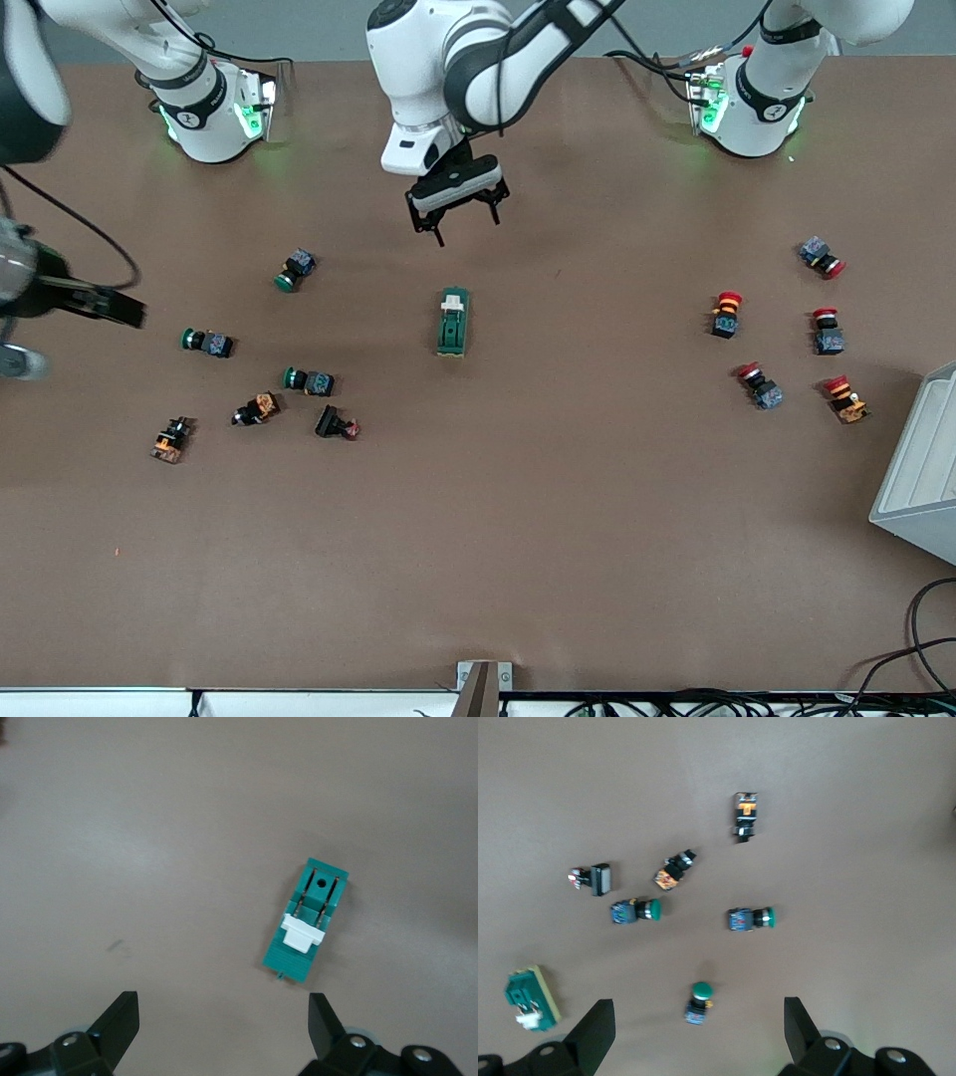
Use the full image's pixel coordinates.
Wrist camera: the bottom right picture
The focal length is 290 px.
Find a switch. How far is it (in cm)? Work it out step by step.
Position in the image: (531, 999)
Edge pixels: (517, 971), (544, 1030)
Span in pixels = √((544 - 517)² + (1030 - 971)²) = 65 px
Real span ≈ 12.2 cm
Distance from the camera = focal length · real span / span in pixels = 290 · 12.2 / 65 = 54.4 cm
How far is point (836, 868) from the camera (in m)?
0.51
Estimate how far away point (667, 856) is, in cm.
48.7
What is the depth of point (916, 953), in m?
0.56
